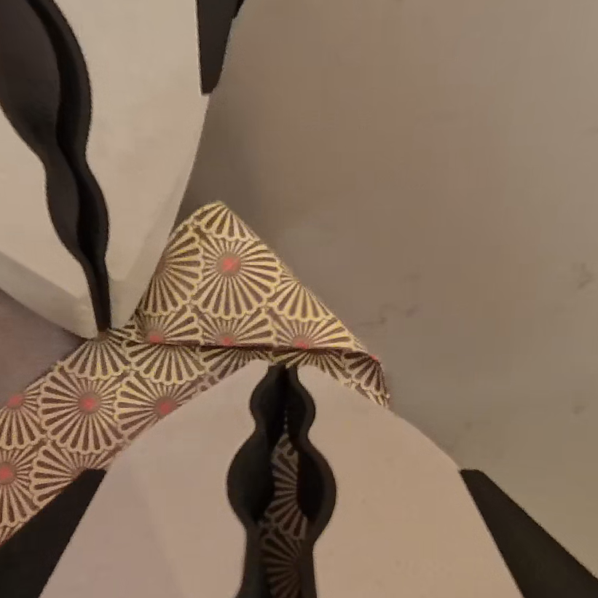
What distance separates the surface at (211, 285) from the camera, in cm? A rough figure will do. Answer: 15 centimetres
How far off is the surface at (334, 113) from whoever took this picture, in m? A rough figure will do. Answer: 0.17 metres
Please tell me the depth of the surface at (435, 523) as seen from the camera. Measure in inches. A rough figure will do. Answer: 3 inches
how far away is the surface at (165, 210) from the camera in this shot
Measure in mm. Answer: 128 millimetres
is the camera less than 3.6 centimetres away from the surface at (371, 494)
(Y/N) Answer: N
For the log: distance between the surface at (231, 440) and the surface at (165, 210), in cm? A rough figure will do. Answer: 5 centimetres
